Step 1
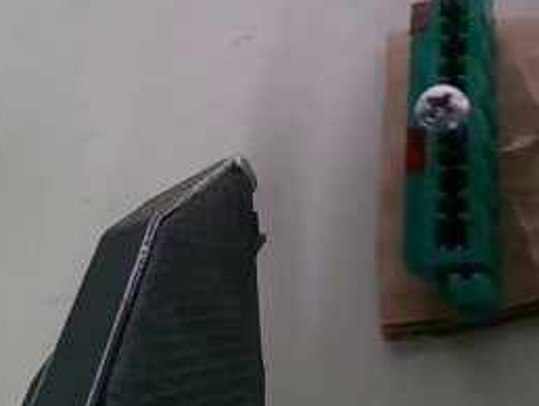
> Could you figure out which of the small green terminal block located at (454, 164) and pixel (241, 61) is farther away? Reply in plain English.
Between the small green terminal block located at (454, 164) and pixel (241, 61), the object deeper in the scene is pixel (241, 61).
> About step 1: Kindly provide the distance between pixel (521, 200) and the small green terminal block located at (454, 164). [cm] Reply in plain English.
The segment joining pixel (521, 200) and the small green terminal block located at (454, 164) has a length of 1.2 cm.
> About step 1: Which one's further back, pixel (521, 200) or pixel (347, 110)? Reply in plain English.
When pixel (521, 200) and pixel (347, 110) are compared by camera distance, the farther is pixel (347, 110).
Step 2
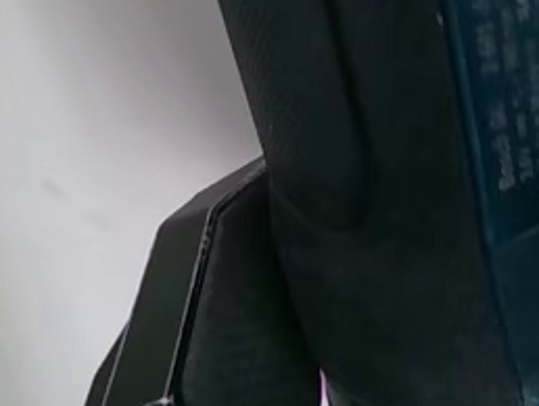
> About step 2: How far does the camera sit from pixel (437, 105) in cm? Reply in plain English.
The range from the camera to pixel (437, 105) is 6.5 cm.
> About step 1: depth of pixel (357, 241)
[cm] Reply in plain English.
The camera depth at pixel (357, 241) is 11.9 cm.
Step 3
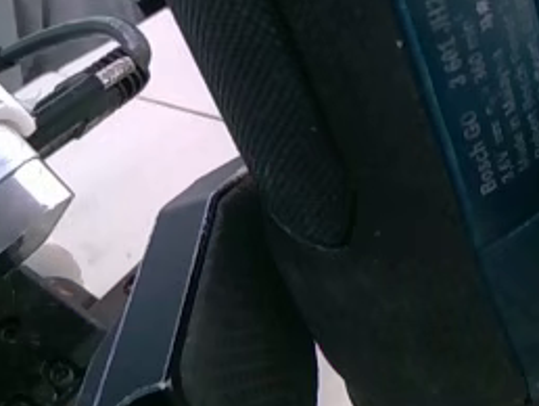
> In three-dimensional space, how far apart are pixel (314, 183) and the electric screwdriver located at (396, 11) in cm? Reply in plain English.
The 3D distance between pixel (314, 183) and the electric screwdriver located at (396, 11) comes to 1.7 cm.
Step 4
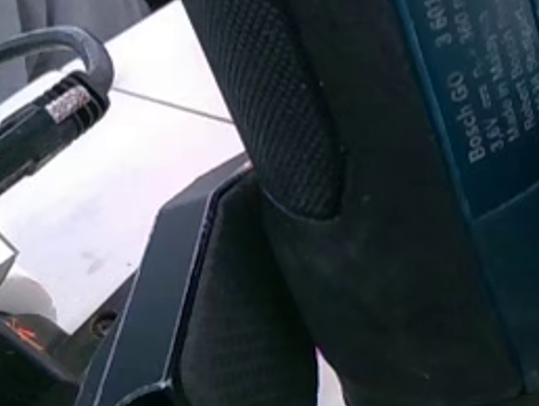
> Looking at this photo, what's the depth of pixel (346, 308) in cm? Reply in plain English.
The estimated depth of pixel (346, 308) from the camera is 7.7 cm.
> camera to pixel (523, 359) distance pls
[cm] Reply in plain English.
From the lens, pixel (523, 359) is about 7.4 cm away.
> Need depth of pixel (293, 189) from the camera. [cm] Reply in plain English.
In camera coordinates, pixel (293, 189) has a depth of 7.1 cm.
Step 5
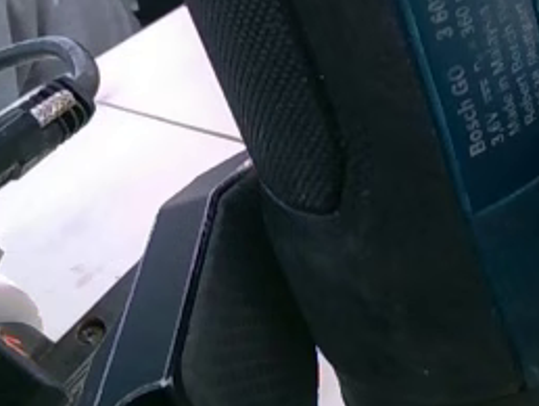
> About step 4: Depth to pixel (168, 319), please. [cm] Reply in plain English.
Pixel (168, 319) lies at roughly 6.9 cm from the camera.
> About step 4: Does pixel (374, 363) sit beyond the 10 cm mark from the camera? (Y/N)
N
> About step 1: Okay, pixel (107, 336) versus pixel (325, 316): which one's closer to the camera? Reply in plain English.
Of pixel (107, 336) and pixel (325, 316), the lower depth value goes to pixel (107, 336).
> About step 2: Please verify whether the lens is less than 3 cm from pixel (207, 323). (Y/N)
N
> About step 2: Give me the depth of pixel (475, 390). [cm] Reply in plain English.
Pixel (475, 390) sits 8.2 cm from the camera.
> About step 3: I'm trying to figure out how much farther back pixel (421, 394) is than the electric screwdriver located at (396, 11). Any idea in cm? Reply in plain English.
How much farther pixel (421, 394) is than the electric screwdriver located at (396, 11) from the camera: 2.2 cm.
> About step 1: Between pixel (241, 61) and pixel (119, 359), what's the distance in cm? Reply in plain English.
A string stretched from pixel (241, 61) to pixel (119, 359) would measure 7.9 cm.
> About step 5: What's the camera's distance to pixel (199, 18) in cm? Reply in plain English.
Measured from the camera, pixel (199, 18) is 6.7 cm away.
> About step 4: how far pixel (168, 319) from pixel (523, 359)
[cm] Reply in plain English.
The vector from pixel (168, 319) to pixel (523, 359) has a length of 3.1 cm.
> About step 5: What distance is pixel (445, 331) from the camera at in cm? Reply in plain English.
Pixel (445, 331) lies at roughly 7.4 cm from the camera.
